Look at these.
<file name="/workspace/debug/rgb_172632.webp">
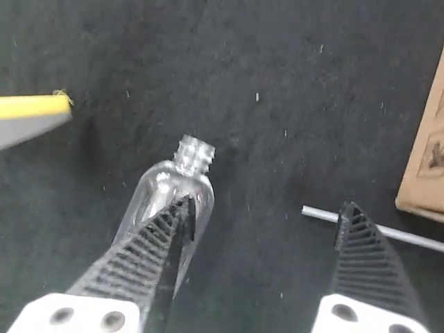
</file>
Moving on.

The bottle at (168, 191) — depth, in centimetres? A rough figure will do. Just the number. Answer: 19
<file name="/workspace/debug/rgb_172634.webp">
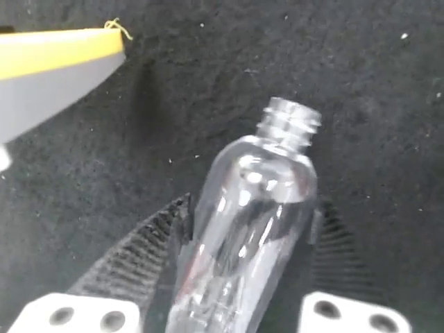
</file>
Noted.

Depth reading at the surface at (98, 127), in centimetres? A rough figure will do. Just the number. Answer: 15
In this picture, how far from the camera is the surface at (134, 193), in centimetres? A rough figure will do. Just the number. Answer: 16
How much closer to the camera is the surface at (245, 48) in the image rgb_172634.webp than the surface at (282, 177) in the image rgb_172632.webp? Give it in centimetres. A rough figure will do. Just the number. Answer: 4
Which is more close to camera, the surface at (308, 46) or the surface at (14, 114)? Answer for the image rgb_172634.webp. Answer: surface at (14, 114)
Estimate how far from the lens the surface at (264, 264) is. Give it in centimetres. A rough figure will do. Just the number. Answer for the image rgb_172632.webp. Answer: 18
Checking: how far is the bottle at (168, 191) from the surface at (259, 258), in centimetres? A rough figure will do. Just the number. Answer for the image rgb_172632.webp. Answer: 7
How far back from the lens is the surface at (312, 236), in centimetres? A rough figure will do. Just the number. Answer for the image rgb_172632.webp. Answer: 18
